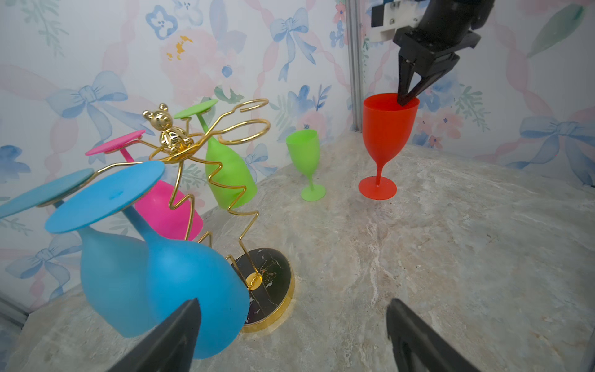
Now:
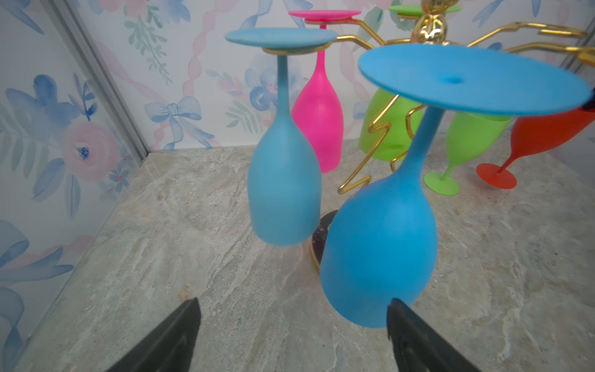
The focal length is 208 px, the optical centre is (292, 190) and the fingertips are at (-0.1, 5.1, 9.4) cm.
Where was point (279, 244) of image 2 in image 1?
[142, 332]
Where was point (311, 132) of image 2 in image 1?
[154, 220]
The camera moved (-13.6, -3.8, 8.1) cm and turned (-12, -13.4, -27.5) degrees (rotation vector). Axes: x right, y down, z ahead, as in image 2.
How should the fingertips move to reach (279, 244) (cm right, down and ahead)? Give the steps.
Same point in image 1: (142, 332)
Lens distortion: small
Corrected for the turn = (142, 332) rotated by (12, 13.4, 27.5) degrees = (185, 207)
Shift in x = 185 - 279 = -94 px
Pixels from centre = 185 - 292 = -107 px
Depth = (focal length × move right - pixels from centre × move ahead) / shift = (208 × (-13.6) - (-107) × 8.1) / (-94) = (-2828.8 - (-866.7)) / (-94) = -1962.1 / (-94) = 20.9 cm
Right of the camera ≈ -1.4 cm
Down from the camera ≈ 5.0 cm
Offset = (right, down, depth) - fingertips = (-1.4, 5.0, 20.9) - (-0.1, 5.1, 9.4) = (-1.3, -0.1, 11.5) cm
Would the fingertips close on that exact spot? no
